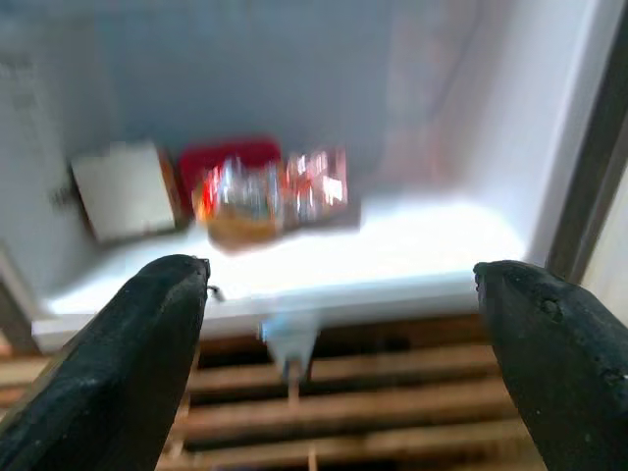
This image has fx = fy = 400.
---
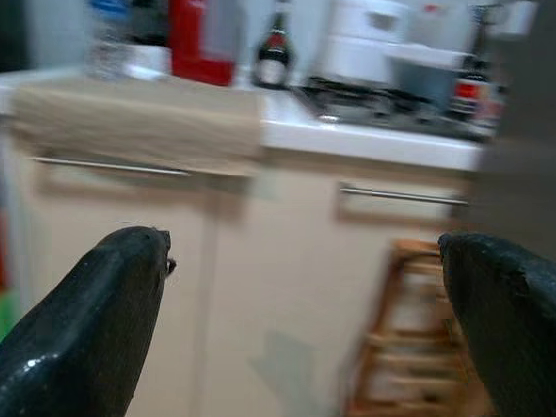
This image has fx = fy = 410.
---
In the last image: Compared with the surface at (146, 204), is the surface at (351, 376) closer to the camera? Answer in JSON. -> {"estimate": false}
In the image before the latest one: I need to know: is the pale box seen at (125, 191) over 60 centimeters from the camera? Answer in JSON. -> {"estimate": false}
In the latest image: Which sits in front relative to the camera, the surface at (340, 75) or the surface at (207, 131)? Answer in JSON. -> {"estimate": "surface at (207, 131)"}
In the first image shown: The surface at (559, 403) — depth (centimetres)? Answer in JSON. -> {"estimate_cm": 6.9}
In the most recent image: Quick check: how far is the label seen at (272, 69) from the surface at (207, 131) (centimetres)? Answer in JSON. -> {"estimate_cm": 47.7}
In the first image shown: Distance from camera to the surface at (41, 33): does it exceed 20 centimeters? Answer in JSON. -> {"estimate": true}
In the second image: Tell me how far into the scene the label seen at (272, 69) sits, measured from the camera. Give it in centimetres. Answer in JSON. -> {"estimate_cm": 93.3}
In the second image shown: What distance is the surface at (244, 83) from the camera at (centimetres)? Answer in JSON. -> {"estimate_cm": 97.9}
